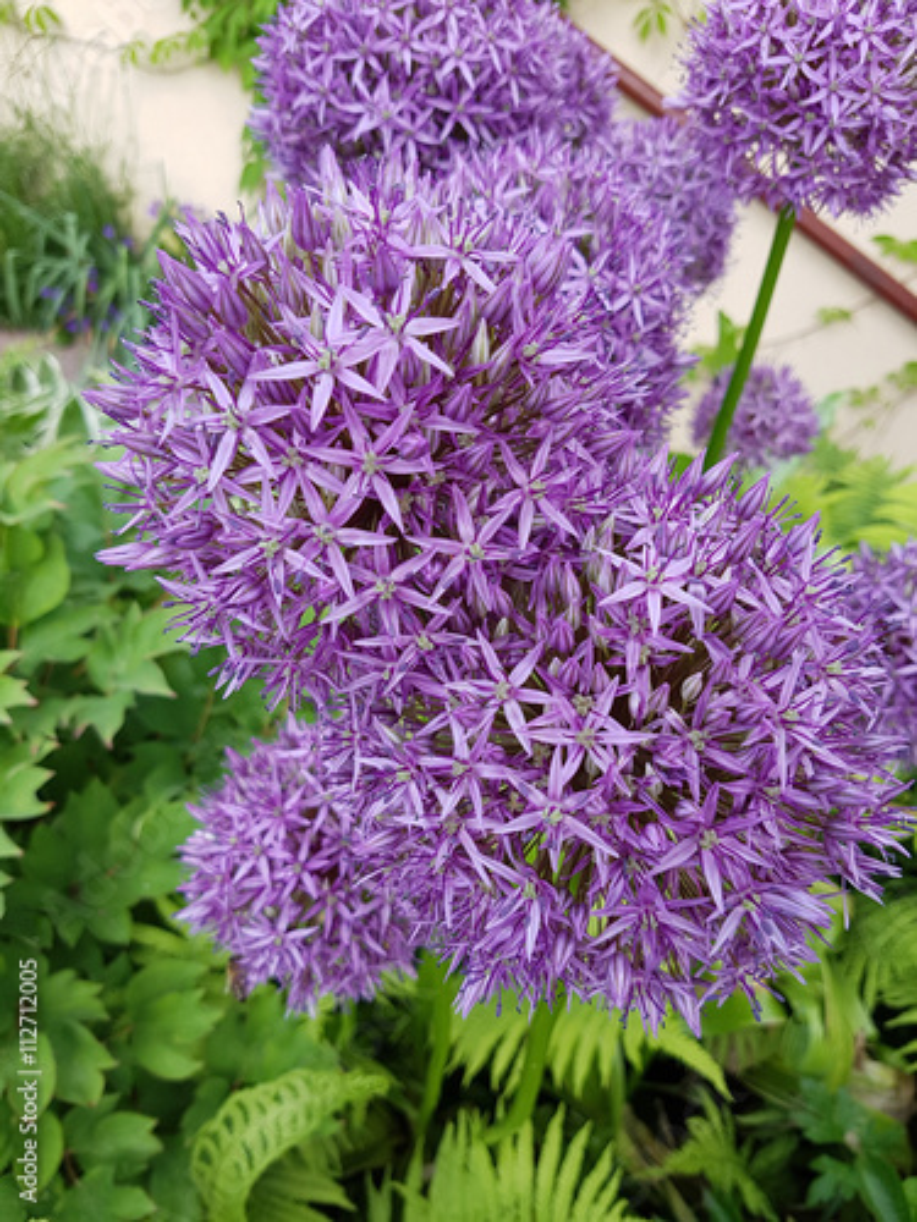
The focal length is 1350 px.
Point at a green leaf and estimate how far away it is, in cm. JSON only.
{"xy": [169, 1017], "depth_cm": 51.7}
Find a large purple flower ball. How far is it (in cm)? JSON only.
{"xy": [639, 758], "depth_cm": 33.8}
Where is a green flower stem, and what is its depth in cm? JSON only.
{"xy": [751, 338], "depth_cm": 50.0}
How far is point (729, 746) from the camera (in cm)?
33.9
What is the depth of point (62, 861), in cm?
54.1
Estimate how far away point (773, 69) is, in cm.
45.3
